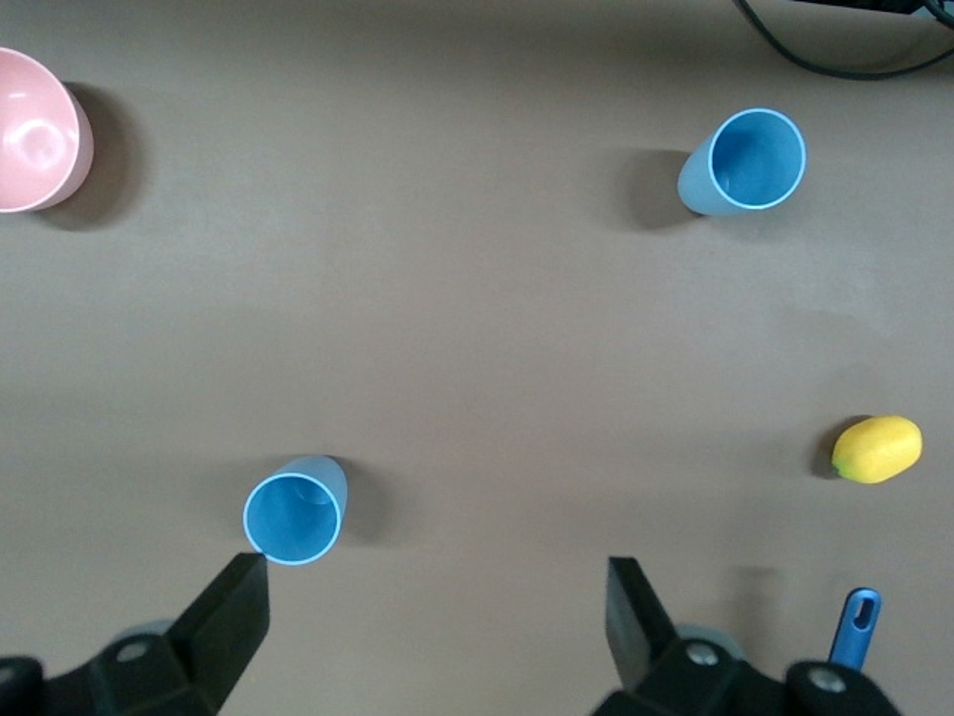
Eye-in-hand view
Is the cup seen at (292,515) still farther away than 77 centimeters along the line the tool tip is pointing? Answer yes or no. Answer: No
Does the cup seen at (292,515) appear on the left or right relative to the tool tip? Answer: Left
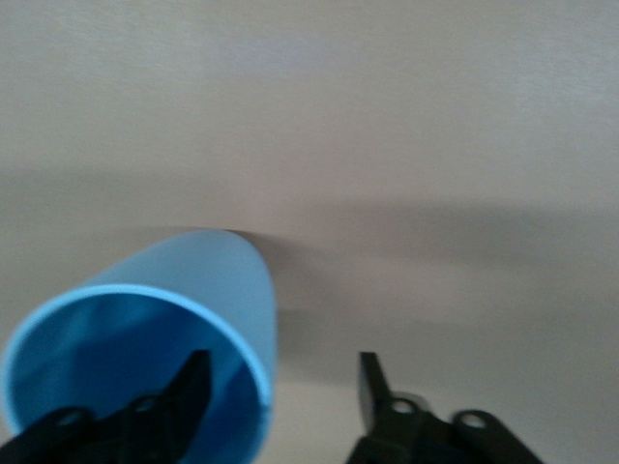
Does the cup appear on the left or right relative to the tool tip? Answer: Left
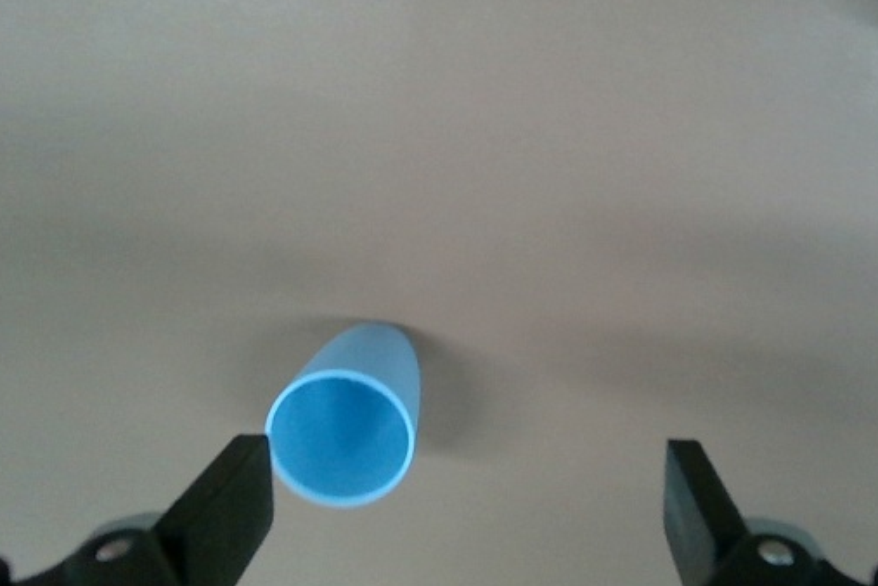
Does the cup seen at (343,423) appear on the left or right relative to the tool tip? Answer: Left
